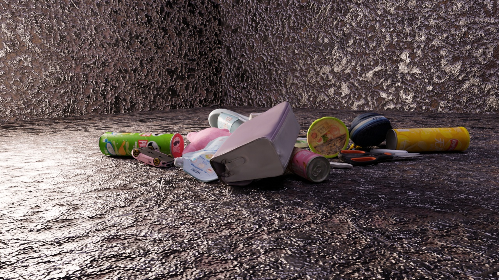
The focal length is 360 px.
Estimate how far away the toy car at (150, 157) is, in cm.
90.7
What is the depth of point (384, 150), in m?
0.983
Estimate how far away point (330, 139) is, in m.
0.963
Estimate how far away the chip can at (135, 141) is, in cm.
100.0
